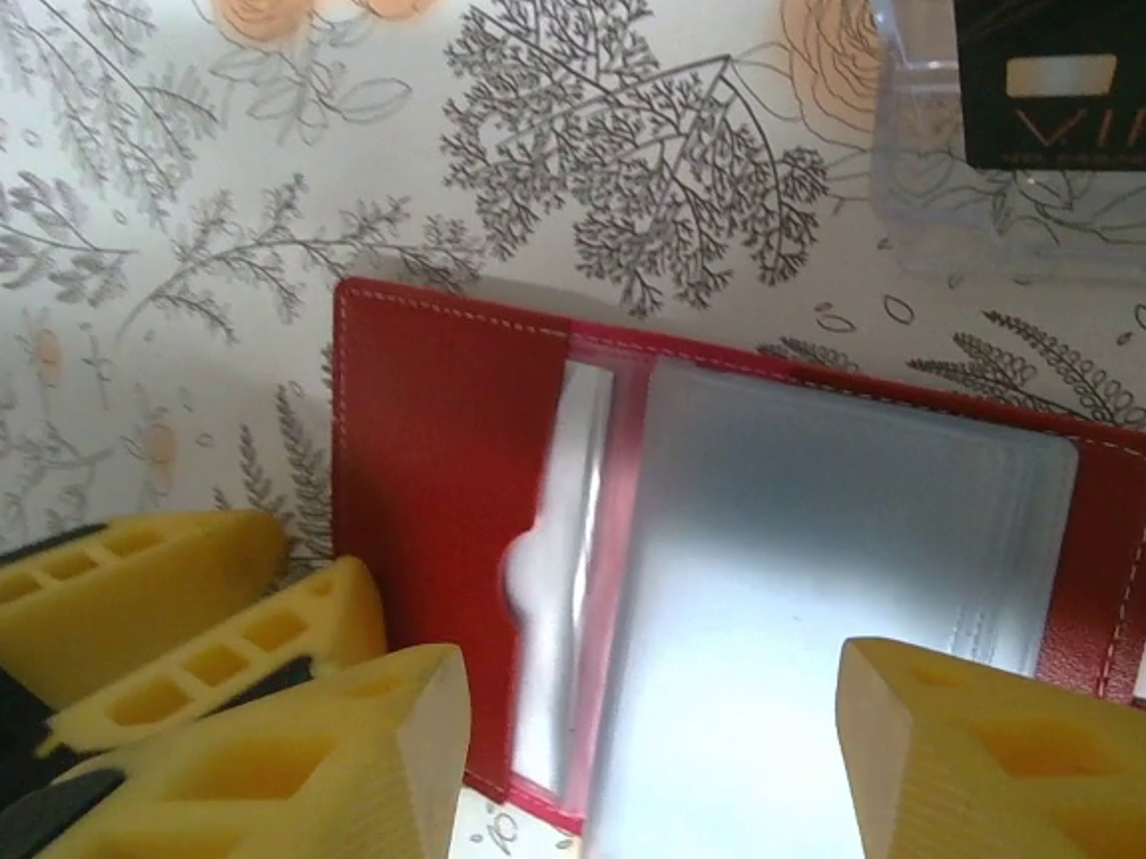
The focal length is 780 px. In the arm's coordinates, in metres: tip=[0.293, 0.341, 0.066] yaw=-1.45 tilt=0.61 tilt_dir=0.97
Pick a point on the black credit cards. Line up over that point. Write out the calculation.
Black credit cards: pixel (1107, 42)
Going straight down, the gripper lands at: (770, 575)
Gap right in the picture ~ 0.047 m
Gap up in the picture ~ 0.072 m
Picture right, in the arm's axes = (cos(yaw), sin(yaw)) = (cos(-1.45), sin(-1.45)) = (0.121, -0.993)
Picture up, in the arm's axes = (-sin(yaw), cos(yaw)) = (0.993, 0.121)
Move = gap right * picture right + gap up * picture up = 0.047 * (0.121, -0.993) + 0.072 * (0.993, 0.121) = (0.077, -0.038) m
New position = tip + move = (0.293, 0.341) + (0.077, -0.038) = (0.370, 0.303) m
Length of the move = sqrt(0.077**2 + (-0.038)**2) = 0.086 m
Lined up before the move (within 0.02 m)? 0.086 >= 0.02, so no
